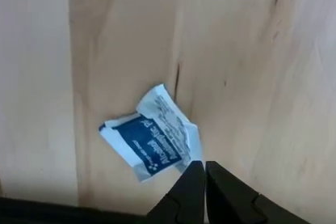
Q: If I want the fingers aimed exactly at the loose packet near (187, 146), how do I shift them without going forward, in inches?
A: 0.4 inches left and 0.1 inches up.
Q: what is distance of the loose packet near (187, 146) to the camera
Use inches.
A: 5.1 inches from the camera.
